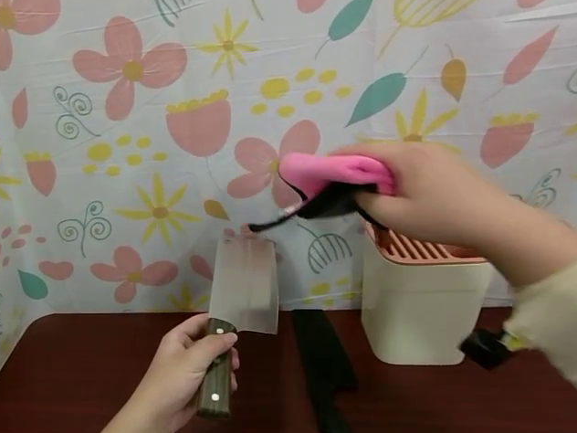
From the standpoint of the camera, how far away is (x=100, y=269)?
70.7 cm

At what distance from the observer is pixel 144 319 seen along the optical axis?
0.878 metres

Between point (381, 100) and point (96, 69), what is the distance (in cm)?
37.4

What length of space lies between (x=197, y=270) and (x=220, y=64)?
1.231ft

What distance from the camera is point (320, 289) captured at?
77.5 cm

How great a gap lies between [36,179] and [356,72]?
485 mm

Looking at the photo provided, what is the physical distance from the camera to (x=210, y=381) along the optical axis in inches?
16.02

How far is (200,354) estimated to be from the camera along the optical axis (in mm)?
411

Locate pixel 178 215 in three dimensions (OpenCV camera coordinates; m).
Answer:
(-0.168, -0.001, 0.660)

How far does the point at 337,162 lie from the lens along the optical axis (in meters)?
0.395

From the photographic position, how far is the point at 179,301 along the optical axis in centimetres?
77.3

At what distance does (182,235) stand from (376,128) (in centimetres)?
32.9

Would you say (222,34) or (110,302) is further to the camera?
(110,302)

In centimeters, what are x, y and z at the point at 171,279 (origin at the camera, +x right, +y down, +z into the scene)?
(-20.0, 12.3, 73.1)

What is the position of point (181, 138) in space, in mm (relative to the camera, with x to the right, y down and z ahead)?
(-145, -121, 590)

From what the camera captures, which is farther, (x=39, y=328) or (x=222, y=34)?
(x=39, y=328)

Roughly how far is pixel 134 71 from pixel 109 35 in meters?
0.058

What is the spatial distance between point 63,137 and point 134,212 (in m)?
0.166

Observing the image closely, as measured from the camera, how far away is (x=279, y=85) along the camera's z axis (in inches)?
22.69

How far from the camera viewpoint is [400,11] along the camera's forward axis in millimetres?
544
